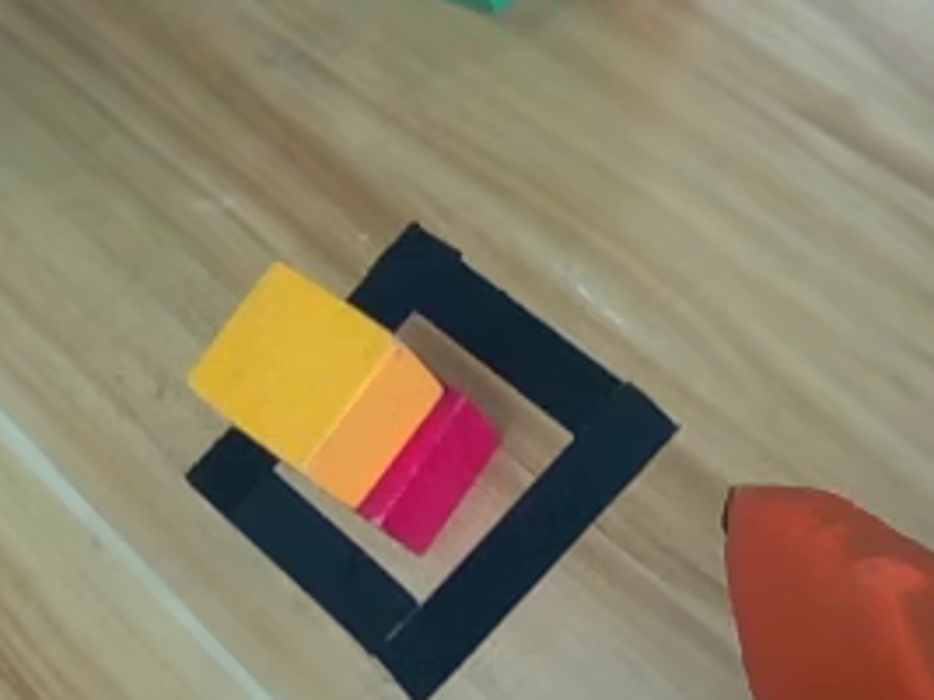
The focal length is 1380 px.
Prompt: If you counted objects on each side of the photo's vertical midline, which side's count, right or left, would leave out the small matte yellow cube at pixel <316, 379>? Format: JSON
Response: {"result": "right"}

Prompt: Scanning sideways across the image, starting from which edge, left or right, would the small matte yellow cube at pixel <316, 379> turn up sooner? Format: JSON
Response: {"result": "left"}

